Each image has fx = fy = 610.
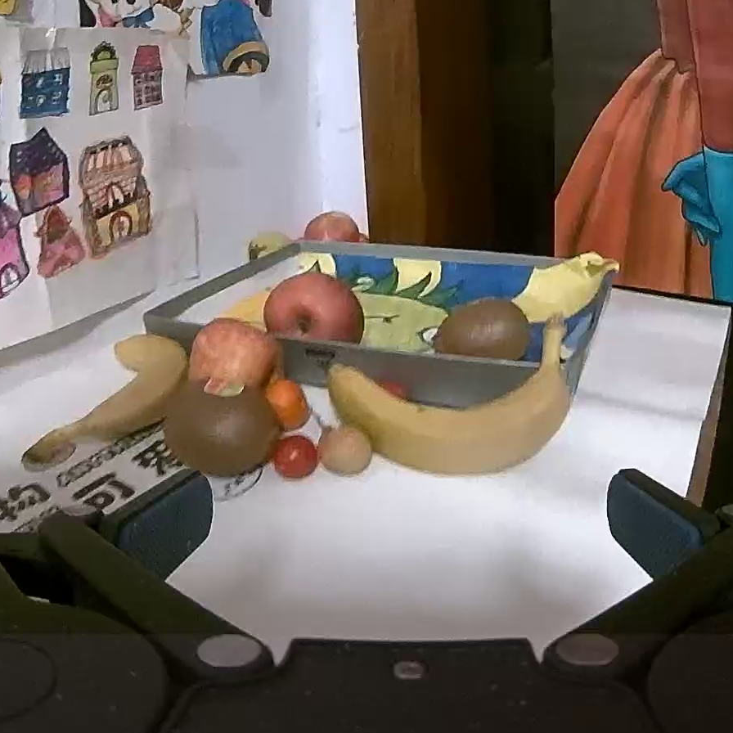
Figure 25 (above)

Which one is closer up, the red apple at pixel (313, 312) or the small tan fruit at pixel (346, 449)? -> small tan fruit
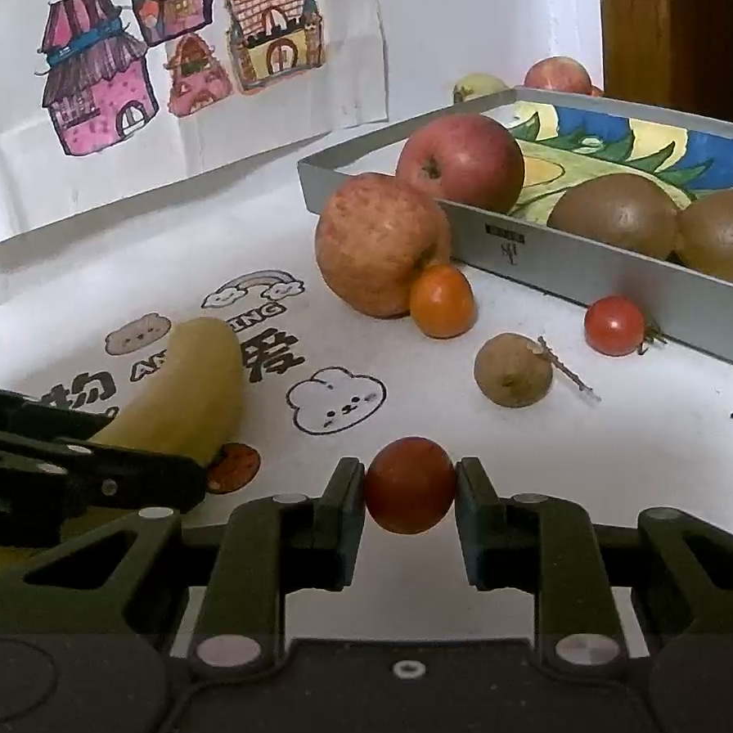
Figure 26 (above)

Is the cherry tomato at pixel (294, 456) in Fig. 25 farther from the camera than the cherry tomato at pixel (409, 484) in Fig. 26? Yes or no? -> Yes
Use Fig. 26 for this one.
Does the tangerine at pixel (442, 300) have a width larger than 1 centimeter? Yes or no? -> Yes
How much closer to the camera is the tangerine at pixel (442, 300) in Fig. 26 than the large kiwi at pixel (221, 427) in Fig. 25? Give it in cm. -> 5
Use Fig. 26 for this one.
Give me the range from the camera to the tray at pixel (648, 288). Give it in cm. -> 24
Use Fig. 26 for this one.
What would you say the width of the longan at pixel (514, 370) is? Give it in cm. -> 3
